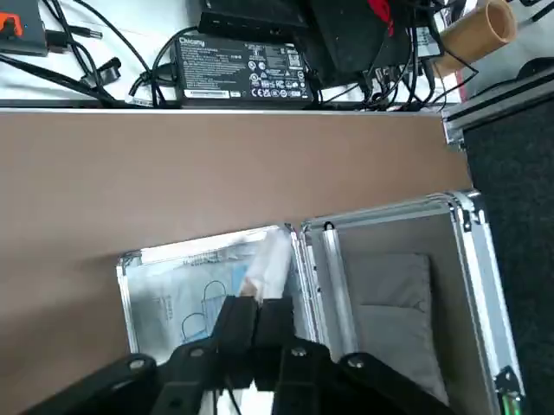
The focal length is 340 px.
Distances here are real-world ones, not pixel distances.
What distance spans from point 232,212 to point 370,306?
208 mm

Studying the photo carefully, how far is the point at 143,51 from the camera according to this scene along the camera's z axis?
1.331ft

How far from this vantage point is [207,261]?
0.308 meters

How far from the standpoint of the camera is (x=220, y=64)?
42.3 centimetres

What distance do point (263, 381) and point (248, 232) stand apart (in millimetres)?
210

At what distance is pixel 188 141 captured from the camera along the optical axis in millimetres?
415

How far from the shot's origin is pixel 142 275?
0.921 ft

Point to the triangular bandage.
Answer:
(270,260)

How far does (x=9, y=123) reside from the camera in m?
0.336

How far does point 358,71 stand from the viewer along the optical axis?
499 mm

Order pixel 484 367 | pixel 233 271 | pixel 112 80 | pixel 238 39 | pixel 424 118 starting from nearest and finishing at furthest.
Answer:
pixel 484 367, pixel 233 271, pixel 112 80, pixel 238 39, pixel 424 118

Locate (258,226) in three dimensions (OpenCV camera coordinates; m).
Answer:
(-0.028, 0.020, 0.441)

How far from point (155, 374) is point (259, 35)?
1.495ft

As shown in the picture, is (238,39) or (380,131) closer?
(238,39)

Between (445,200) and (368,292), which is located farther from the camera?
(368,292)

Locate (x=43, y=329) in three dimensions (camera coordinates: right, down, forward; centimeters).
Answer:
(-23.1, 11.7, 32.5)

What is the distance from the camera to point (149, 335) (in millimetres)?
283

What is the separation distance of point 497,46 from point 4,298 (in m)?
0.760
